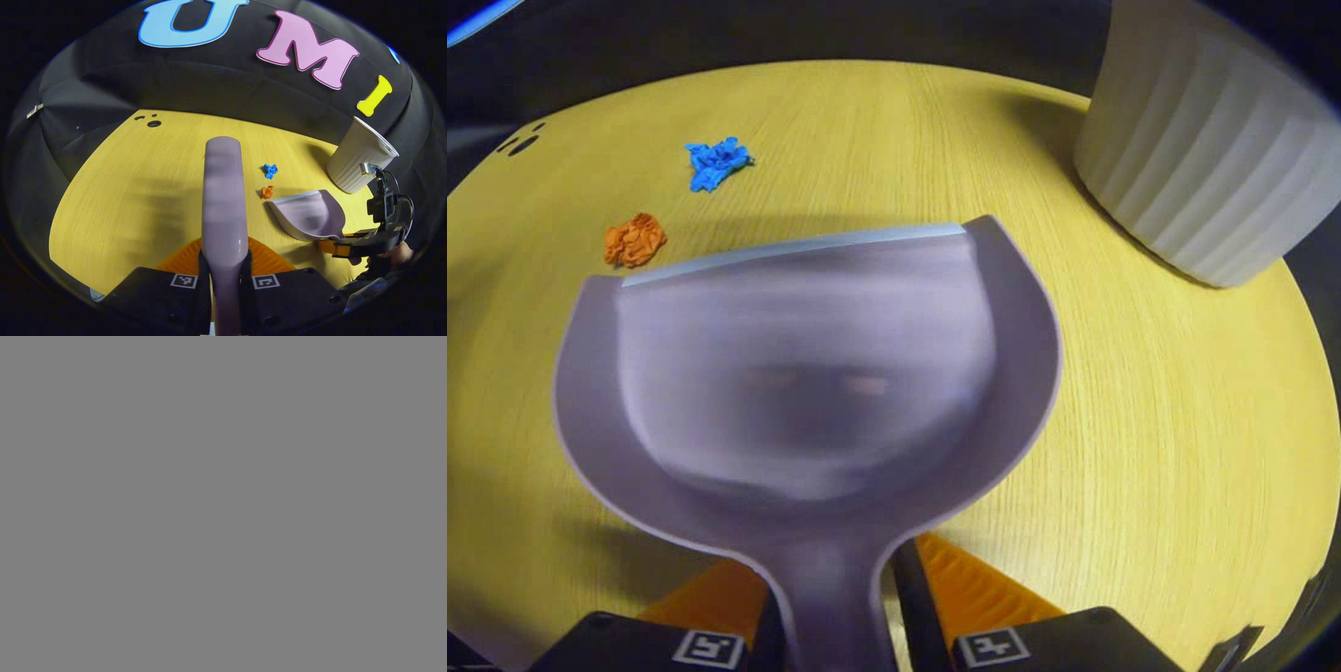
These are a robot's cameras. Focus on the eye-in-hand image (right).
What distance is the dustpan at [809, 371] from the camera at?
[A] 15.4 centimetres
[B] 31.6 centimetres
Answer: A
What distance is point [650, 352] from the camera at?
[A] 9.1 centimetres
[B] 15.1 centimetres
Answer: B
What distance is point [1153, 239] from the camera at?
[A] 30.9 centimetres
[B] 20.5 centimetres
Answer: B
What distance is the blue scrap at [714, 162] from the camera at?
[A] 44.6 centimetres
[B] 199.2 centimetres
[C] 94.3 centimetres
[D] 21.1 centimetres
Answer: D
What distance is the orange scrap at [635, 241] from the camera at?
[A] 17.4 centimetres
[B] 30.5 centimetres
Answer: A
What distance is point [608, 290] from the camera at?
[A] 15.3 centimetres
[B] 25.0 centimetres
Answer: A
